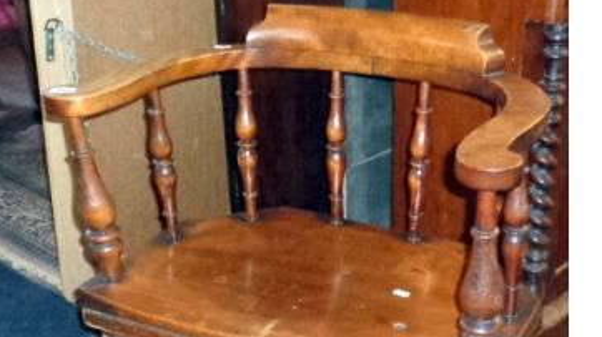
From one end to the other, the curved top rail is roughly 43 cm.
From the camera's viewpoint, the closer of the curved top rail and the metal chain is the curved top rail.
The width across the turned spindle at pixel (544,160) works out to 4 cm.
